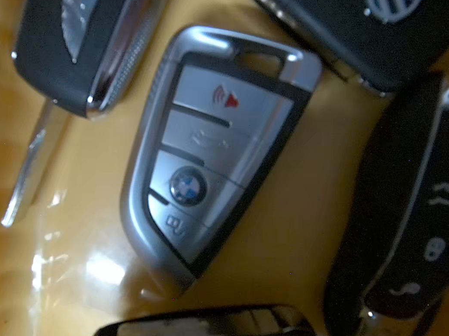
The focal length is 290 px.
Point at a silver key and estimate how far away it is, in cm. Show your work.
Pixel: (212, 164)
Edge pixels: (142, 117), (264, 179)
Size in pixels = sqrt((264 - 142)**2 + (179 - 117)**2) = 137 px
True size ~ 3.8 cm
Distance from the camera = focal length * true size / size in pixels = 290 * 3.8 / 137 = 8.0 cm
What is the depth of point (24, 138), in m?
0.098
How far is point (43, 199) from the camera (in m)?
0.108
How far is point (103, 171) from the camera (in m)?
0.101
